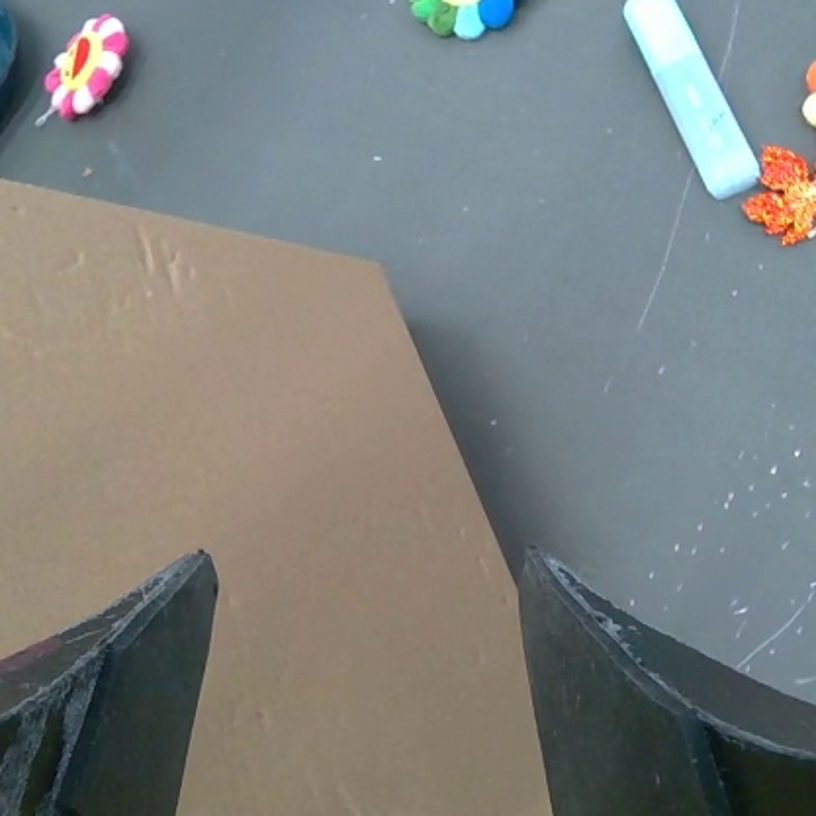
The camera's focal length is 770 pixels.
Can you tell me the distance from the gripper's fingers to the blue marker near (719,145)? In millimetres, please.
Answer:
305 millimetres
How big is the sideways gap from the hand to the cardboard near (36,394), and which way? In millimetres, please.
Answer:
left by 90 millimetres
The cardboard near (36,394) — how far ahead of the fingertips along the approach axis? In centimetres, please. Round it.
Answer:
7 centimetres
